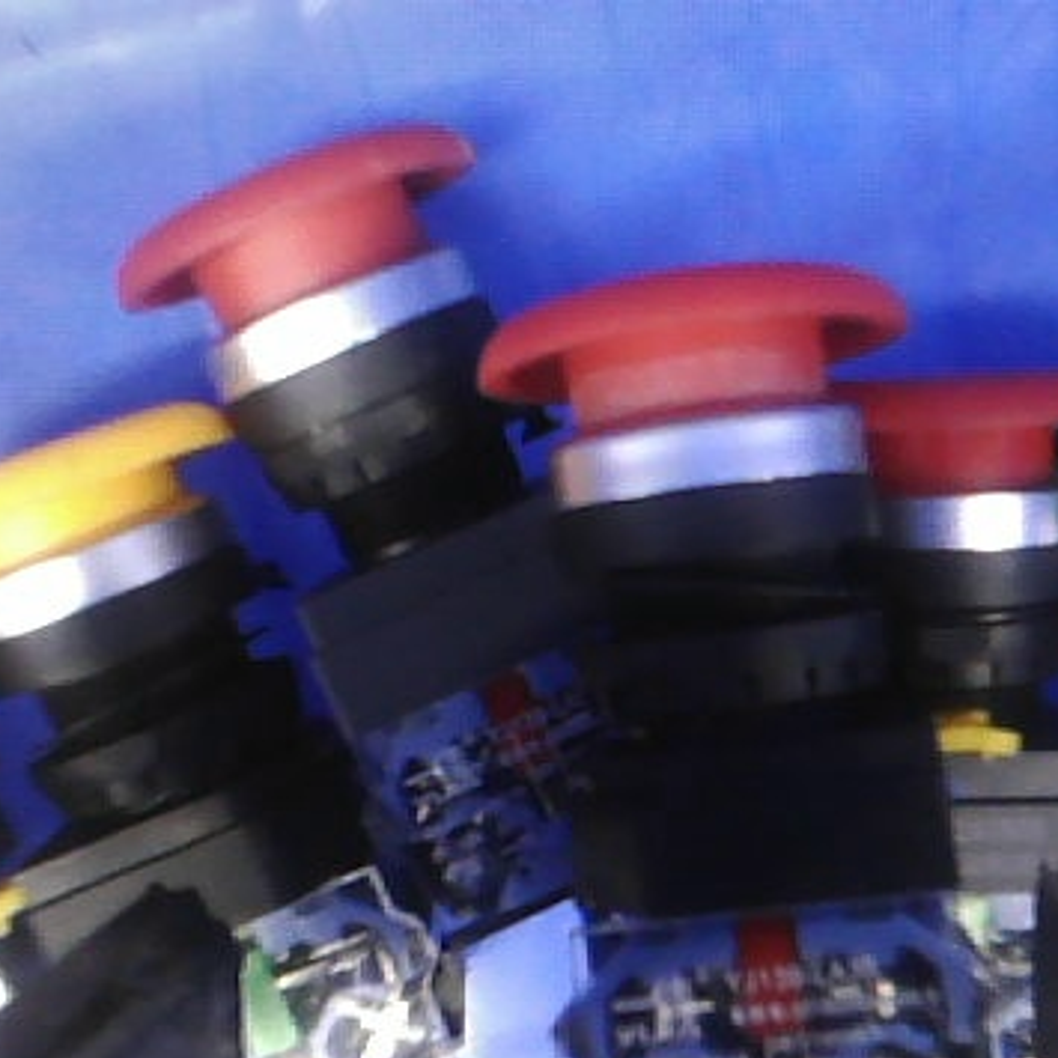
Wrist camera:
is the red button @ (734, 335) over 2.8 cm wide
No.
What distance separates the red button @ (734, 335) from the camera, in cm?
12 cm.
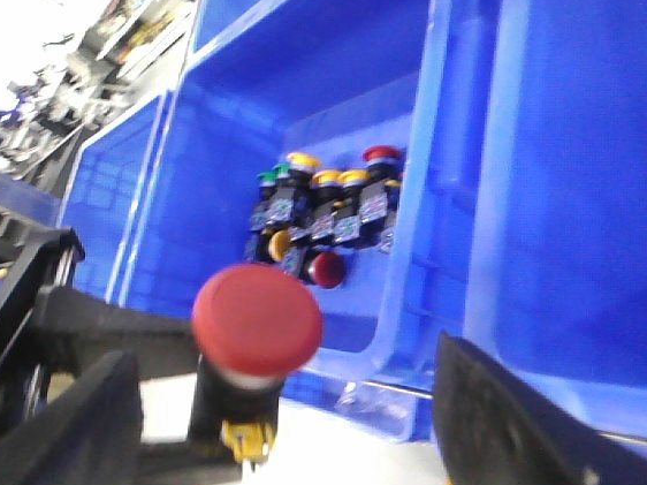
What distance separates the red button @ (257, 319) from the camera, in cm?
16 cm.
